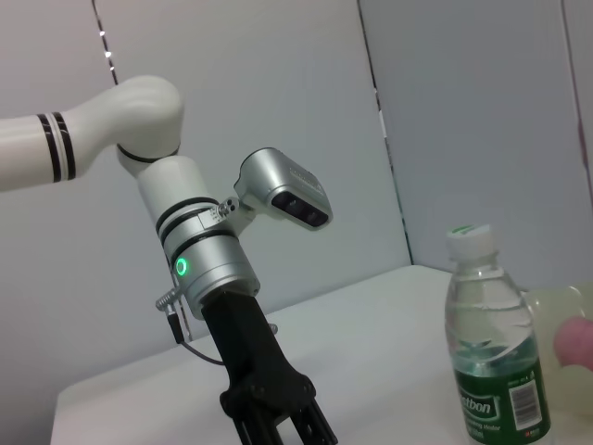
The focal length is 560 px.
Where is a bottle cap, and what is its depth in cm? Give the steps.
Pixel: (470, 243)
Endpoints: (447, 248), (492, 237)
Size in pixels = sqrt((492 - 447)^2 + (248 - 237)^2) = 46 px
Real size ≈ 3.0 cm
Depth = focal length * real size / size in pixels = 560 * 3.0 / 46 = 36.5 cm
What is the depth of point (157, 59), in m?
0.836
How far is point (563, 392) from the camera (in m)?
0.458
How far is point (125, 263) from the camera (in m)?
0.846
